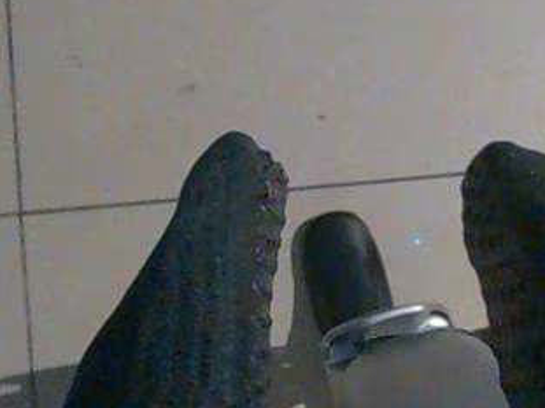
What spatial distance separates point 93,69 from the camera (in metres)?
0.64

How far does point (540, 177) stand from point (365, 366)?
19.9cm

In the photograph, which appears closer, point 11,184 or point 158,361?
point 158,361

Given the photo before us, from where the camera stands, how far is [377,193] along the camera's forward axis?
626mm

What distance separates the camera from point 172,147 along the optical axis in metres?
0.64

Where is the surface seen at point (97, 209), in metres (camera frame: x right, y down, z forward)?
(-0.155, 0.003, 0.643)

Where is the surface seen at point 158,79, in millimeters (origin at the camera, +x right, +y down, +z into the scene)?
(-102, -113, 636)

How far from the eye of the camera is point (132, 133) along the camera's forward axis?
0.64 metres

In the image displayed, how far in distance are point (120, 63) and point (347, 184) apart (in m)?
0.23

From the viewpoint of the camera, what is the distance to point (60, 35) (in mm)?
637

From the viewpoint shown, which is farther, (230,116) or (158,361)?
(230,116)

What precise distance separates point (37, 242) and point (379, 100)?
32.8 cm

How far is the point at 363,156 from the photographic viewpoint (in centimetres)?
62.4

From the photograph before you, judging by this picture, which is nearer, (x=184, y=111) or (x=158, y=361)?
(x=158, y=361)

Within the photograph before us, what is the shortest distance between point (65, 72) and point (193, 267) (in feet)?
1.99

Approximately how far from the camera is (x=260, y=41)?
24.64 inches

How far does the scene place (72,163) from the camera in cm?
64.4

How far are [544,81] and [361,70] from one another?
0.16m

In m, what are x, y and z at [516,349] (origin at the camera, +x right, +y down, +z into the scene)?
(0.028, 0.016, 0.081)

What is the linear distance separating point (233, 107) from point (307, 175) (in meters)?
0.09

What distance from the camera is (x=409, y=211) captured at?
0.63 m
